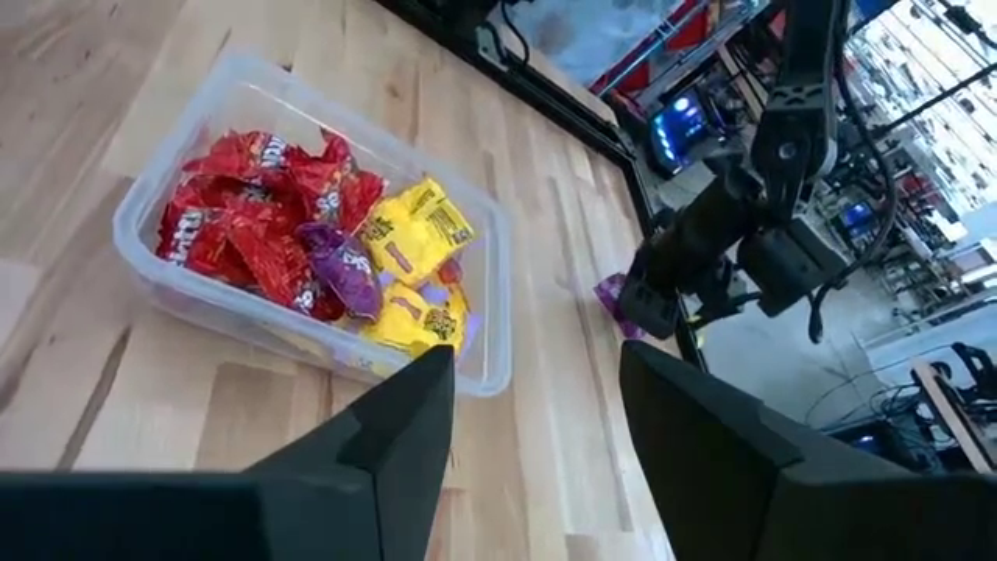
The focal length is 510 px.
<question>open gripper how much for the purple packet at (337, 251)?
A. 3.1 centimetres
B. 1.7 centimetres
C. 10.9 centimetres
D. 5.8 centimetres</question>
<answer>A.</answer>
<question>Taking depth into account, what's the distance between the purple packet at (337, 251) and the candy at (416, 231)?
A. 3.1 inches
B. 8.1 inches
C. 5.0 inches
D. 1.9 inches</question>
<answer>A.</answer>
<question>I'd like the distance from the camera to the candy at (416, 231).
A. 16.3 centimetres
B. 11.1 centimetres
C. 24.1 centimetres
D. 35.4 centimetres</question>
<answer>D.</answer>
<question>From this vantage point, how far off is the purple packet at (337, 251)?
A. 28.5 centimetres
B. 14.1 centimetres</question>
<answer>A.</answer>
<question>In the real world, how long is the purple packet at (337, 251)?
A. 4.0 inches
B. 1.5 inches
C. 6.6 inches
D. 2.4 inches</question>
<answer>D.</answer>
